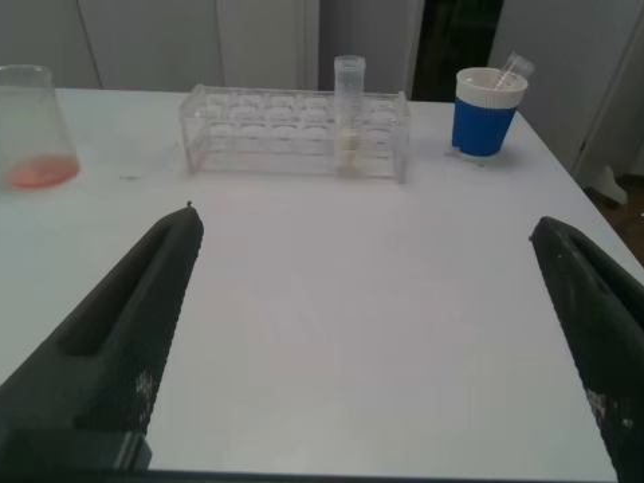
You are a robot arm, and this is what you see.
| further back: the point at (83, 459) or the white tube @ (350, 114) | The white tube @ (350, 114) |
